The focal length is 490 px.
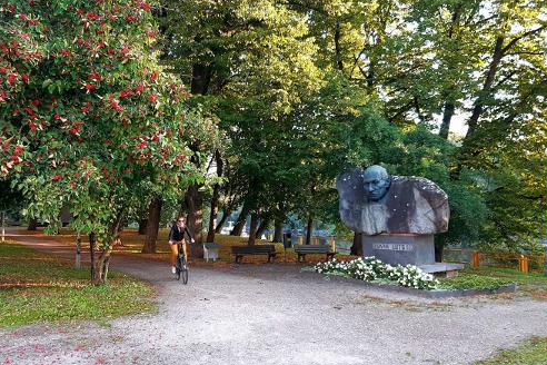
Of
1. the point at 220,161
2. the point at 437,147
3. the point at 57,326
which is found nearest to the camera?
the point at 57,326

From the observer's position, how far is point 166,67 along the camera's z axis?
1337 centimetres

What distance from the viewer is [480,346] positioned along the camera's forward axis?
6996mm

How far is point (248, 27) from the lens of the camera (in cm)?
1667

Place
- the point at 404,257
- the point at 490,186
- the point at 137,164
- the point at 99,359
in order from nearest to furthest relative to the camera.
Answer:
the point at 99,359 → the point at 137,164 → the point at 404,257 → the point at 490,186

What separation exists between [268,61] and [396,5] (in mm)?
9911

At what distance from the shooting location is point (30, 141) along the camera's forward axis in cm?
831

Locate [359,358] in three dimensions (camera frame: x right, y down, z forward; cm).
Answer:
(107, 219, 617)

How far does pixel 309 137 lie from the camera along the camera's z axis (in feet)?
54.2

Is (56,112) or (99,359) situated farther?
(56,112)

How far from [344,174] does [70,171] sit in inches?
367

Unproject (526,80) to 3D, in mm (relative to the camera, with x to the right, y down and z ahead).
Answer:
(10058, -4048, 19944)

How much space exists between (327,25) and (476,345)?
614 inches

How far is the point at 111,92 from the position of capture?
8.77m

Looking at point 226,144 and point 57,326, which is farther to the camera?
point 226,144

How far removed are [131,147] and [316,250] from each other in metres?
11.7

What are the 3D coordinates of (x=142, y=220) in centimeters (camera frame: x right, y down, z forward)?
(-897, 263, 3376)

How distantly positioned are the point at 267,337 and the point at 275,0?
12.3 m

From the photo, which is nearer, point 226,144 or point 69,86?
point 69,86

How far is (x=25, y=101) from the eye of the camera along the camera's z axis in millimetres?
8474

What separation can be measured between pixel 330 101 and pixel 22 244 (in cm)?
1876

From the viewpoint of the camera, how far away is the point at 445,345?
22.9 ft
